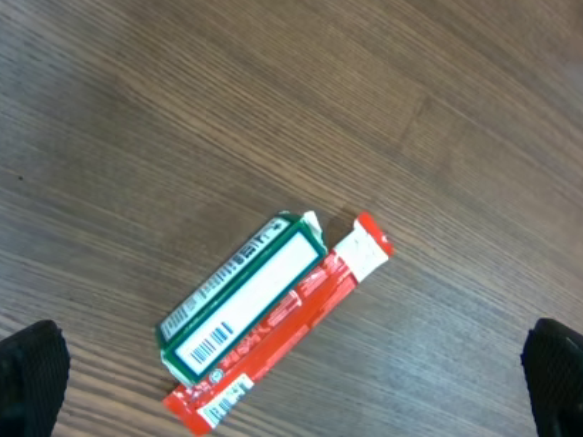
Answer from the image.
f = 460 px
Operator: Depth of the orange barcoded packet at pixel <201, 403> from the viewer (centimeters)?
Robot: 24.6 centimeters.
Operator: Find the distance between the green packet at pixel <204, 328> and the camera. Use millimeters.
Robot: 219 millimeters.
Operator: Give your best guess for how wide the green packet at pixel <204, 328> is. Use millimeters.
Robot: 33 millimeters.
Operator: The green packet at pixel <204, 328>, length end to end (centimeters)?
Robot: 10.1 centimeters.
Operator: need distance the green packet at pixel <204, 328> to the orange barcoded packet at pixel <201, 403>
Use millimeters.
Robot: 57 millimeters.
